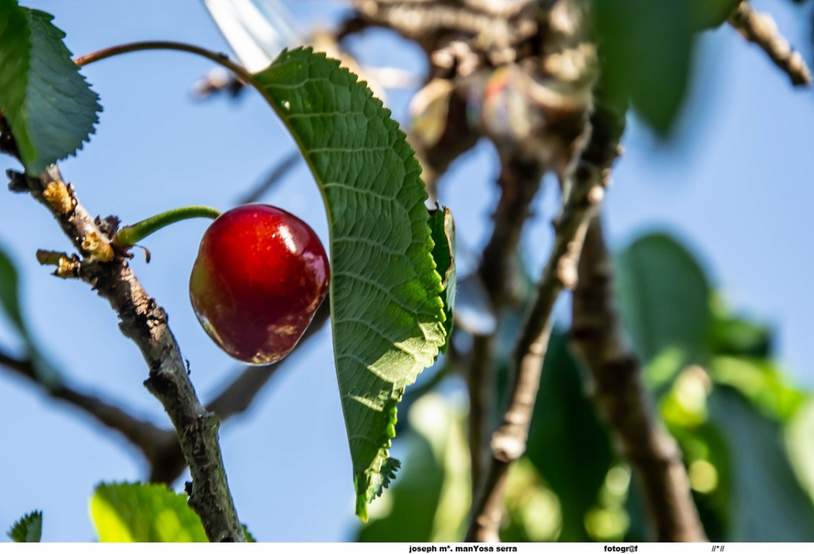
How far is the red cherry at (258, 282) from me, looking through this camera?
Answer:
Close to 7.0 in.
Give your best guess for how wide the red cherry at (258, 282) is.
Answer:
0.9 in
